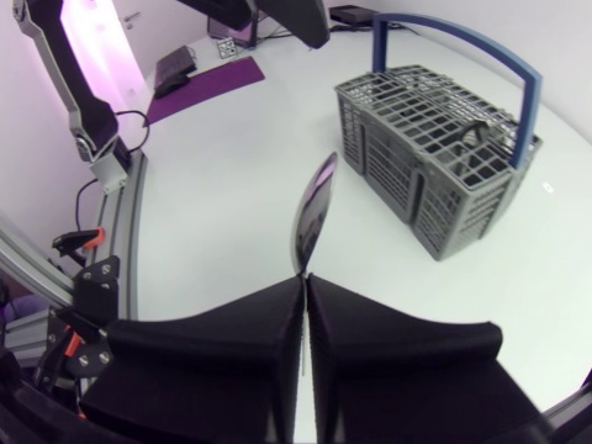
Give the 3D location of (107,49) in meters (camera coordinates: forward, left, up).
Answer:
(1.517, 1.503, 1.312)

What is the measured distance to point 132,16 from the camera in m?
1.56

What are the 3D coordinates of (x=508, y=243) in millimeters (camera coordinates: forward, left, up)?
(271, -259, -30)

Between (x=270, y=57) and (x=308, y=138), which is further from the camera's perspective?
(x=270, y=57)

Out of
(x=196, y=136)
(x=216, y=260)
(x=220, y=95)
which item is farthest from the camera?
(x=220, y=95)

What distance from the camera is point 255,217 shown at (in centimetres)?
37.1

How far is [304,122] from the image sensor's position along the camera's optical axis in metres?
0.49

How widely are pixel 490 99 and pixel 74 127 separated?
0.81 metres

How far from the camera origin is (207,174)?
0.45 m

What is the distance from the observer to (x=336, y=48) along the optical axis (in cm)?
72.0

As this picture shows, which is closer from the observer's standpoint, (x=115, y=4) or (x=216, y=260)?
(x=216, y=260)

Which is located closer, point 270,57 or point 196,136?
point 196,136

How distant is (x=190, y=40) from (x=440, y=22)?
7.757 feet

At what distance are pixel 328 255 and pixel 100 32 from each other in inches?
95.44

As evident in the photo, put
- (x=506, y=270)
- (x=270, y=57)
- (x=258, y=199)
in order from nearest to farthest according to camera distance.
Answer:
(x=506, y=270) → (x=258, y=199) → (x=270, y=57)

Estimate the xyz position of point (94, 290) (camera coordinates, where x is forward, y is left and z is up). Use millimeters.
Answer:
(261, 237, -83)

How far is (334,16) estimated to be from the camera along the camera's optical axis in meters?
0.94

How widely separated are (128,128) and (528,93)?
33.44 inches

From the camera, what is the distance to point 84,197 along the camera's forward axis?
1436mm

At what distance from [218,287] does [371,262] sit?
178mm

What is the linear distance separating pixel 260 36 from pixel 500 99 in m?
0.92

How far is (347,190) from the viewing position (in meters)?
0.37

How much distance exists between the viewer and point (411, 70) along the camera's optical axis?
31.9 cm
